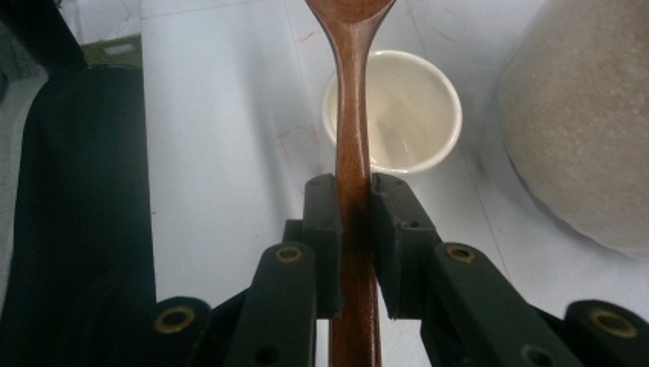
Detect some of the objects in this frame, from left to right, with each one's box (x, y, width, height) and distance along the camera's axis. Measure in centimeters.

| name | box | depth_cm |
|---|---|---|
| black chair | [0, 0, 155, 367] | 27.4 |
| white cup | [321, 50, 141, 132] | 18.0 |
| beige round object | [501, 0, 148, 257] | 14.1 |

